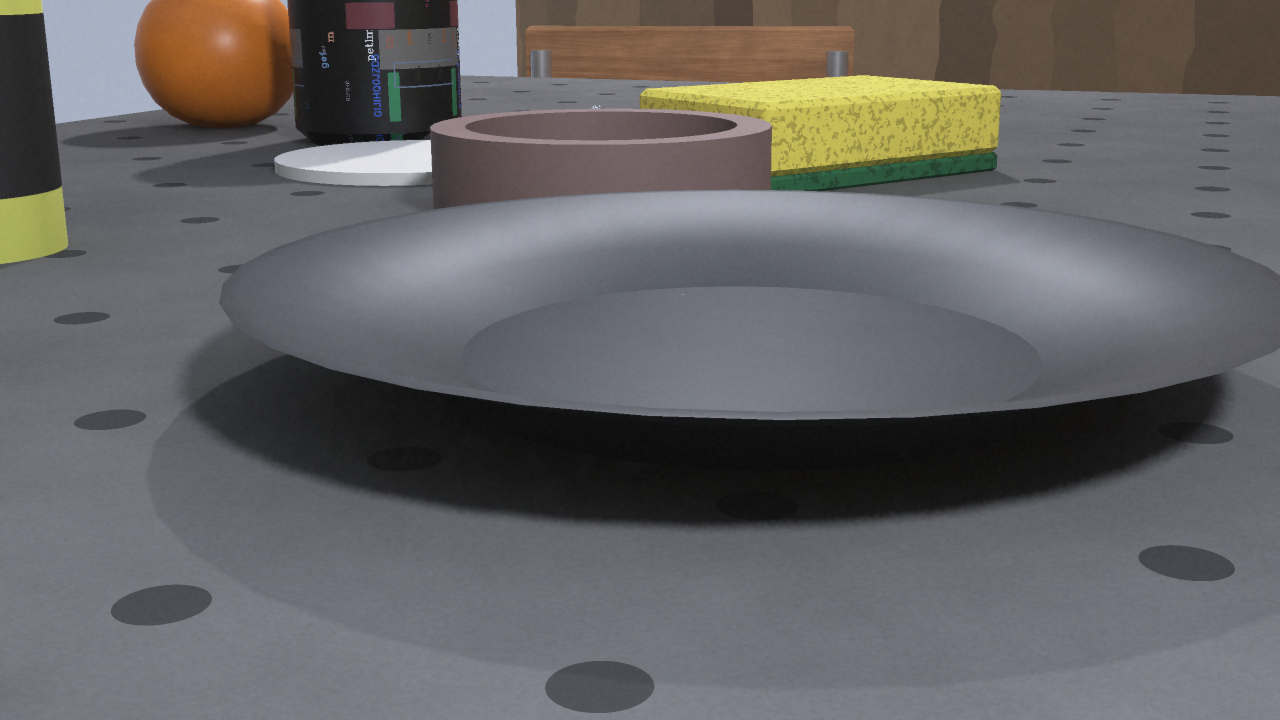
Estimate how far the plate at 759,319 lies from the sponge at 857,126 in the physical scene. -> 196 mm
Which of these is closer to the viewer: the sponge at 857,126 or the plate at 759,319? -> the plate
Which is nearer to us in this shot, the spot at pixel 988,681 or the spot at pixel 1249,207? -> the spot at pixel 988,681
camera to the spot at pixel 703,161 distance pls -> 368 mm
